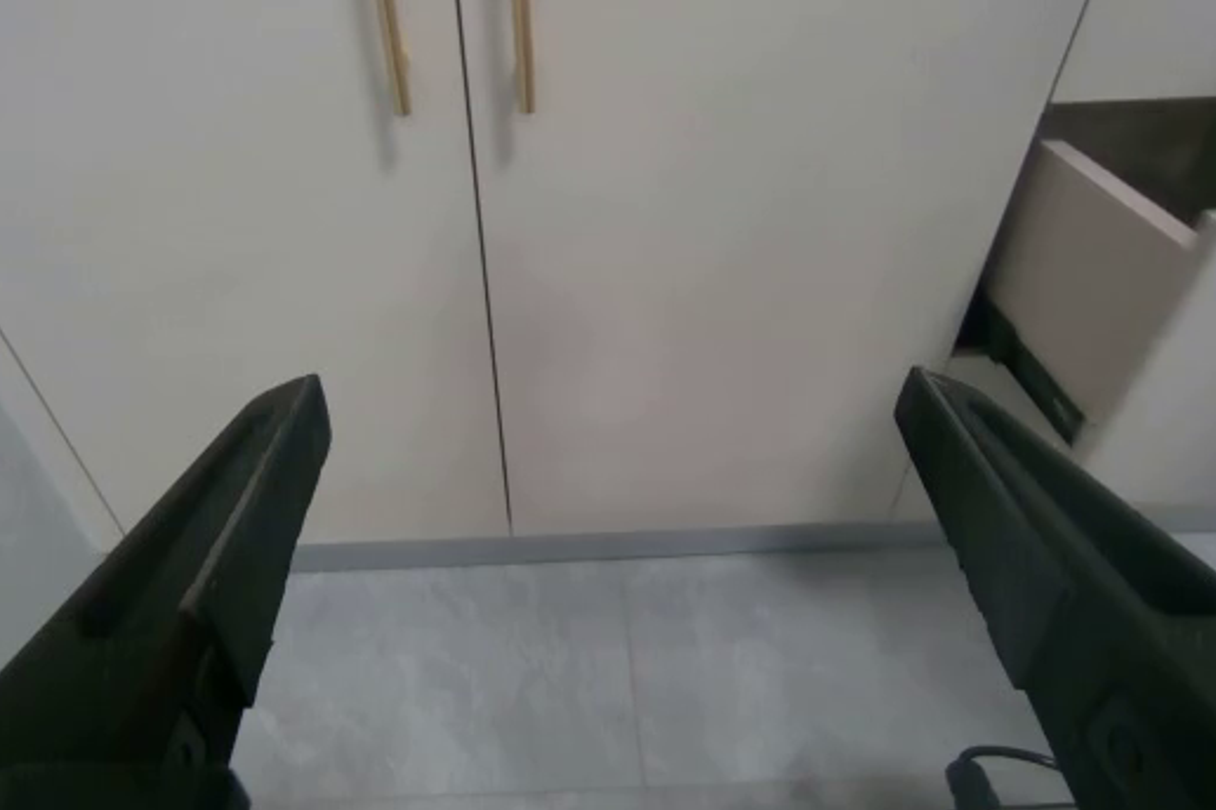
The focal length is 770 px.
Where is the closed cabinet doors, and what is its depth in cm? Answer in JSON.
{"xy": [587, 260], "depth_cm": 62.4}
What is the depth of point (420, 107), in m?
0.531
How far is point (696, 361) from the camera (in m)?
0.704
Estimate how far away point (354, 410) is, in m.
0.713
